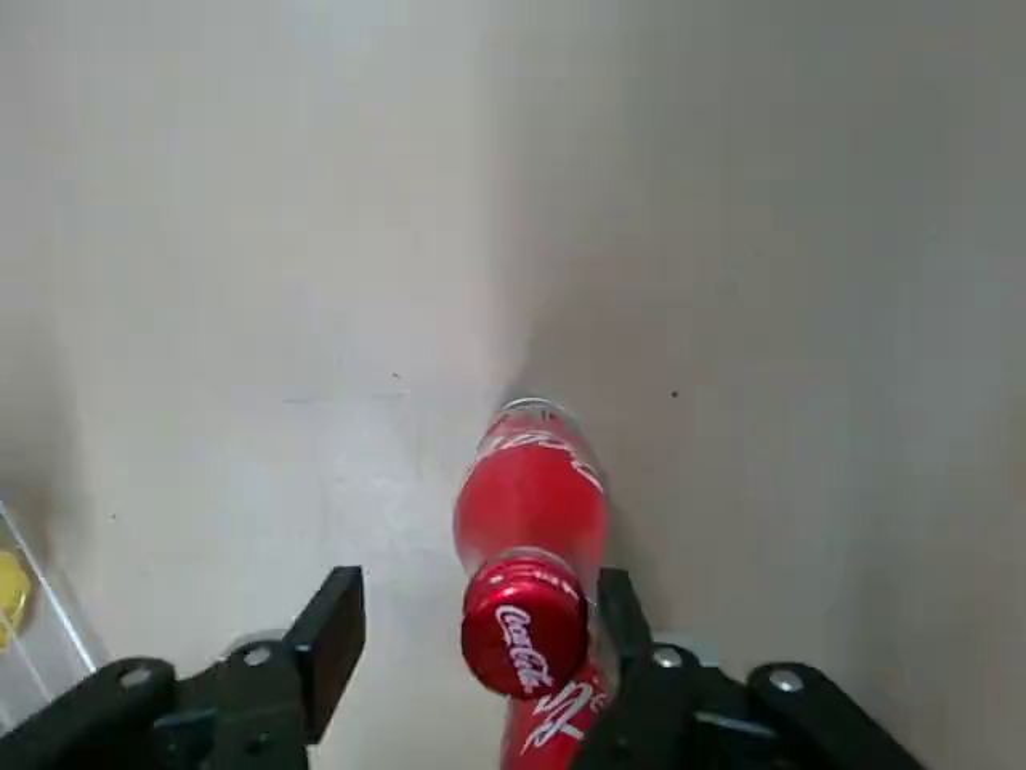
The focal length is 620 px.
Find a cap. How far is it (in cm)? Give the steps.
Position in the image: (525, 605)
Opposite edges: (525, 555), (525, 698)
Size in the image = 698 - 555 = 143 px
Real size ≈ 3.0 cm
Distance from the camera = focal length * real size / size in the image = 620 * 3.0 / 143 = 13.0 cm
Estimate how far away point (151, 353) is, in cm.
31.7
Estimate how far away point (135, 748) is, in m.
0.095
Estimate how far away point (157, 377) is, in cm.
31.9
